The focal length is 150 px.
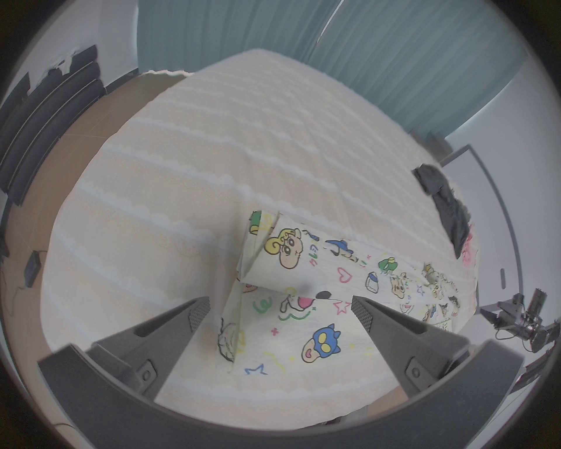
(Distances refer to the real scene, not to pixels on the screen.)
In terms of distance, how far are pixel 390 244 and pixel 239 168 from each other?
0.314 metres

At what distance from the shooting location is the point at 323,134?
1.060 ft

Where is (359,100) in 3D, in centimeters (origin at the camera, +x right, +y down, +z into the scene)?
(47.7, -74.3, 68.1)

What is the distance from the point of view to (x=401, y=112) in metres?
1.014

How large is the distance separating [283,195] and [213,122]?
0.624 ft

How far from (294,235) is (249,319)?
99 millimetres

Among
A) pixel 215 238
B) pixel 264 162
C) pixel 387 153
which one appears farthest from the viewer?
pixel 387 153

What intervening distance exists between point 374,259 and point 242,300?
208 millimetres

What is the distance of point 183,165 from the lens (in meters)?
0.180

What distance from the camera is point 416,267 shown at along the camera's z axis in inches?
10.99

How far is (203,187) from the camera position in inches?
6.99

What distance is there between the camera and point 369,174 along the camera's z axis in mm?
330

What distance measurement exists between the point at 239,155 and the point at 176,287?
194mm

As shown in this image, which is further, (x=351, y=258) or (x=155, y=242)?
(x=351, y=258)

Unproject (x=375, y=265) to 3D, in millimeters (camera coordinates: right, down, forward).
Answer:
(152, 66, 211)

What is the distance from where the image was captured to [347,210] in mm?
249

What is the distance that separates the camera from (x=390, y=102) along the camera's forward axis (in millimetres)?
960

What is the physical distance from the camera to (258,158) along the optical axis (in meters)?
0.225

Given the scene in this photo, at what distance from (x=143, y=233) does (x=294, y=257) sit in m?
0.171

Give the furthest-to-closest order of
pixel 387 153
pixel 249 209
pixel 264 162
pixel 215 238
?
pixel 387 153
pixel 264 162
pixel 249 209
pixel 215 238

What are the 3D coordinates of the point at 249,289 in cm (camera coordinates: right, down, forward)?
(-3.1, 6.6, 14.5)

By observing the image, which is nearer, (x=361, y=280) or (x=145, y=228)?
(x=145, y=228)

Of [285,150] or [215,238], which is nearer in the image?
[215,238]
